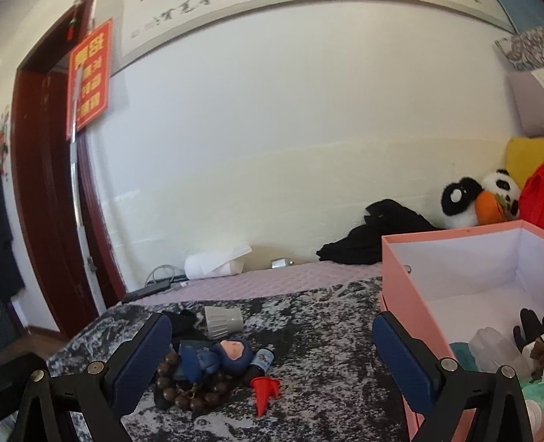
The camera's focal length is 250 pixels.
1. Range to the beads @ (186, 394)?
Around 23.6 centimeters
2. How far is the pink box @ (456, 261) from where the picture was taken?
Around 29.2 centimeters
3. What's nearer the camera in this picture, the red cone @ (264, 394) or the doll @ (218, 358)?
The red cone
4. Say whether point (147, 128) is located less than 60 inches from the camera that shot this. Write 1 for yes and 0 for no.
1
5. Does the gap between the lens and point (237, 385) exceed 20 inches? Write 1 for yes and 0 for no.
0
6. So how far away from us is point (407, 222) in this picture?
Around 60.4 centimeters
